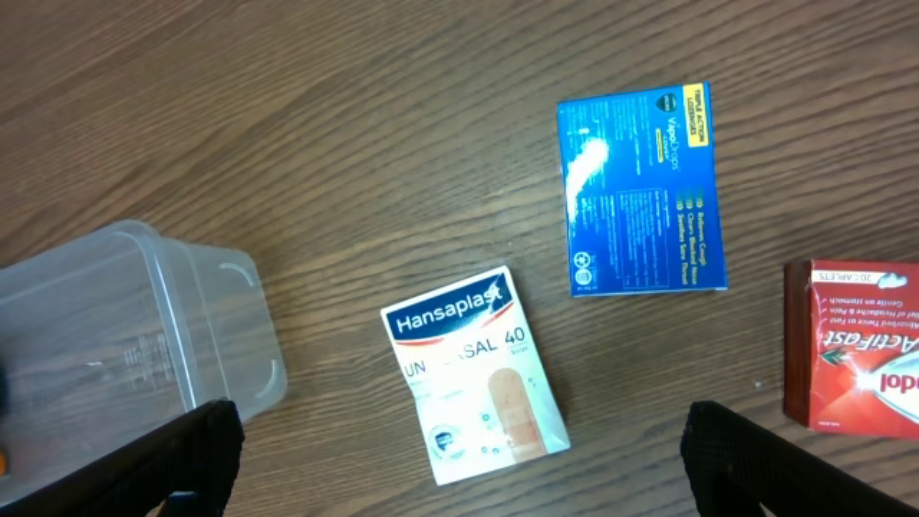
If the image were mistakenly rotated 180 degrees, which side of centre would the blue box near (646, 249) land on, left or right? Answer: left
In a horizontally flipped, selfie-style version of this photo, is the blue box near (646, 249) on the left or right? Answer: left
